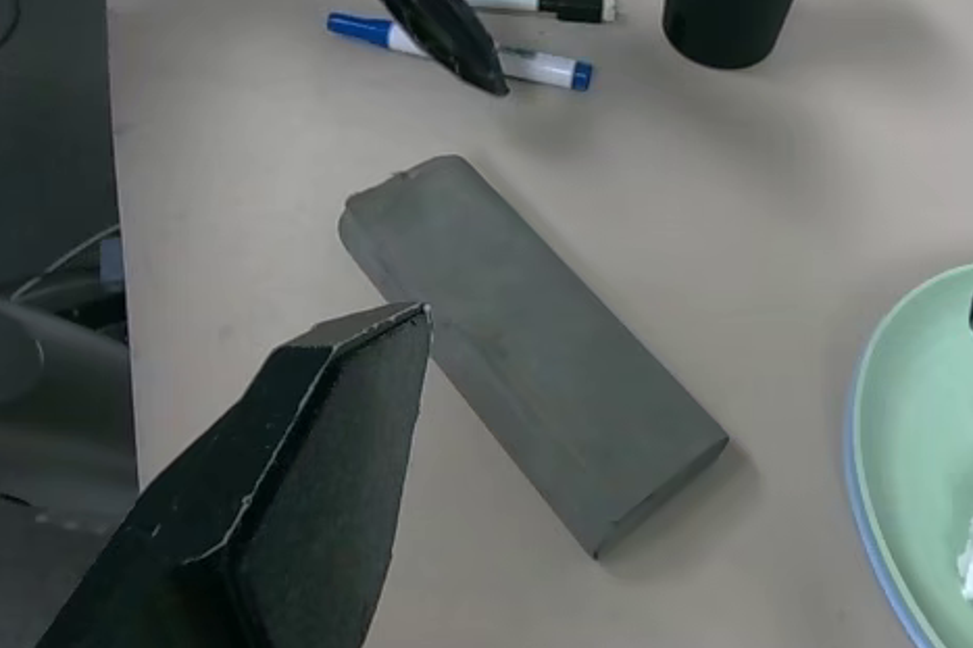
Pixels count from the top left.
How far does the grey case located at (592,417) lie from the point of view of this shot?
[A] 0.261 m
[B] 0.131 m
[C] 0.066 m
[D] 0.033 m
[A]
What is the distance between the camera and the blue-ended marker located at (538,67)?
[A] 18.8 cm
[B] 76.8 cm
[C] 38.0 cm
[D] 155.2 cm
[C]
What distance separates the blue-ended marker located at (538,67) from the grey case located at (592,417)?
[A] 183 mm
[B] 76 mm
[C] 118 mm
[A]
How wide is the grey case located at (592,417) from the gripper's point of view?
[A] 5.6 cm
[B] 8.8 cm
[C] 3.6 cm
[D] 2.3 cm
[A]
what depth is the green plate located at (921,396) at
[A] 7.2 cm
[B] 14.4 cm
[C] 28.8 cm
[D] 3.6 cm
[C]
